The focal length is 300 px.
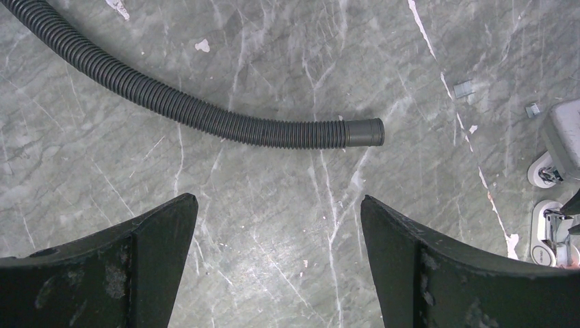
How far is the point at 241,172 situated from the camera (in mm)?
275

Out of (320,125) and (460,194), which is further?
(460,194)

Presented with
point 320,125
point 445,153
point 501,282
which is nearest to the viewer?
point 501,282

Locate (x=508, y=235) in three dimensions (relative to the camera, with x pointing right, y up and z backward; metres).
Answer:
(0.224, -0.071, -0.299)

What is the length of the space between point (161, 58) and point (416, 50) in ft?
0.745

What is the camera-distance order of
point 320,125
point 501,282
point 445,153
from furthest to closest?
point 445,153 → point 320,125 → point 501,282

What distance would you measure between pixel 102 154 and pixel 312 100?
197 millimetres

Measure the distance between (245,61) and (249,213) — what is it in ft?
0.454

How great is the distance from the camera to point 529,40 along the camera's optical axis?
0.268 meters

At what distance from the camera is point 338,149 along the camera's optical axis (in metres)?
0.275

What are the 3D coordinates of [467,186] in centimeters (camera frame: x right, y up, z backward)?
(17.5, -2.1, -28.8)

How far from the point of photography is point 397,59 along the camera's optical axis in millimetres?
265

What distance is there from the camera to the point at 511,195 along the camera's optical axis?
0.292 metres

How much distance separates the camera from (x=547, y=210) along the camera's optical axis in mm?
288

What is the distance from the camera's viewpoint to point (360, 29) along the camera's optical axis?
0.851 ft

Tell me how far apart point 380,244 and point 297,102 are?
0.580 ft

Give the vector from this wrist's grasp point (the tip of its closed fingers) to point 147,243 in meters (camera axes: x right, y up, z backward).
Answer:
(-0.041, -0.009, 0.051)

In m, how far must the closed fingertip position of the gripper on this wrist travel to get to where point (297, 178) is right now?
0.130

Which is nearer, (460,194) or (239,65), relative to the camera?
(239,65)

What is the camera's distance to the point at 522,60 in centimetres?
27.1

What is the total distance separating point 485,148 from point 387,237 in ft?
0.772

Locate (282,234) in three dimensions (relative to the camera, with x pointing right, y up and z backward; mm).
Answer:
(-7, -67, -286)

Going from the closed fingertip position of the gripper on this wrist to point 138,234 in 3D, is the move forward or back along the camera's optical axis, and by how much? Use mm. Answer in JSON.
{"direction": "back", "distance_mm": 56}

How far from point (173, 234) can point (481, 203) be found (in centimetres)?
29.4

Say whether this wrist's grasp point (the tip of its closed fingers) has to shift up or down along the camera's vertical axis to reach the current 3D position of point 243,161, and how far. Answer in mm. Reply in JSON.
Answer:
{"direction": "up", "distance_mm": 21}

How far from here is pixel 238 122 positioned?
0.248 meters

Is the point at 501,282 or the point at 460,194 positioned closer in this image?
the point at 501,282
